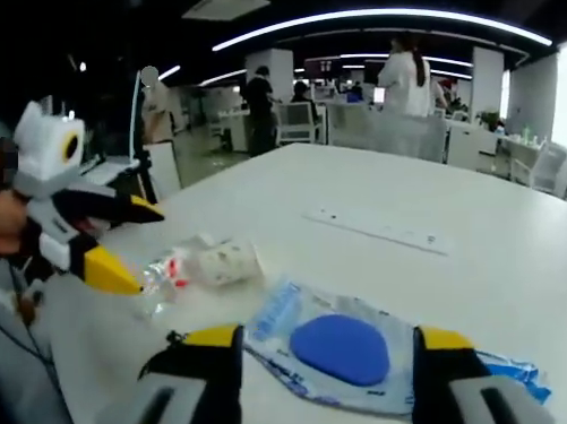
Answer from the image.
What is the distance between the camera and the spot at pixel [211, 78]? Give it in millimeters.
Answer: ~5292 mm
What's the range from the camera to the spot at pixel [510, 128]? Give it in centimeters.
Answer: ~313 cm
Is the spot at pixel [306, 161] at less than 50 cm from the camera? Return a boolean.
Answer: false
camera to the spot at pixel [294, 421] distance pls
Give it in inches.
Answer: ~6 in
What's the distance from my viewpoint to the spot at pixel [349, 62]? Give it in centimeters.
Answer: ~490 cm
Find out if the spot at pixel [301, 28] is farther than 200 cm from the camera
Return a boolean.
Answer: true
